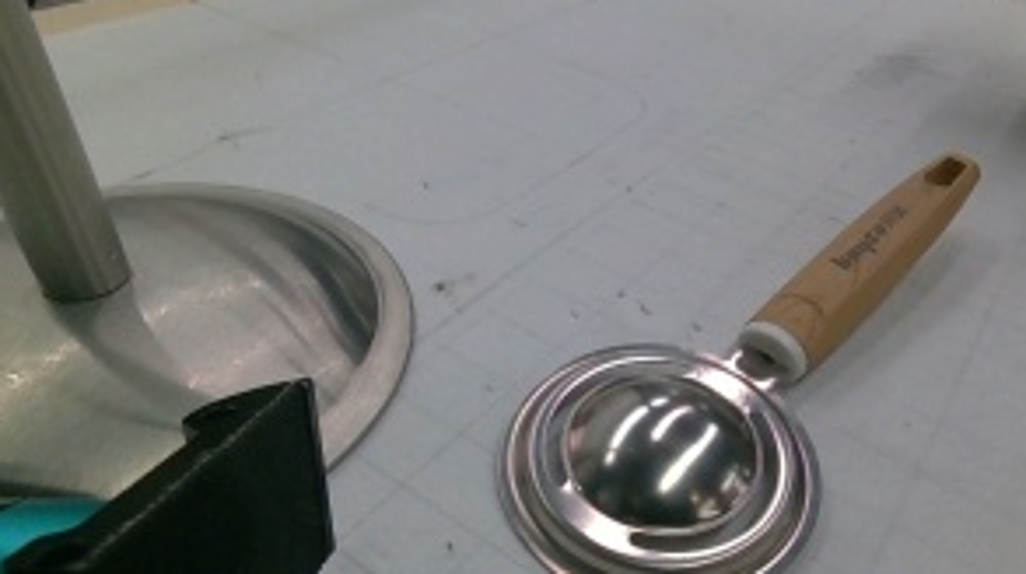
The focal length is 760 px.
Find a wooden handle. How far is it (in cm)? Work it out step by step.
Pixel: (817, 309)
Edges: (840, 236), (892, 288)
Span in the image = sqrt((892 - 840)**2 + (288 - 236)**2) = 74 px
Real span ~ 2.1 cm
Distance from the camera = focal length * real span / span in the image = 760 * 2.1 / 74 = 21.6 cm
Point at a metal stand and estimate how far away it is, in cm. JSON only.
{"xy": [43, 376], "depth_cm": 17.2}
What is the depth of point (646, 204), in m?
0.268
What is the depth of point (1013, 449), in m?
0.194
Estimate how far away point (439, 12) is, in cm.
38.9
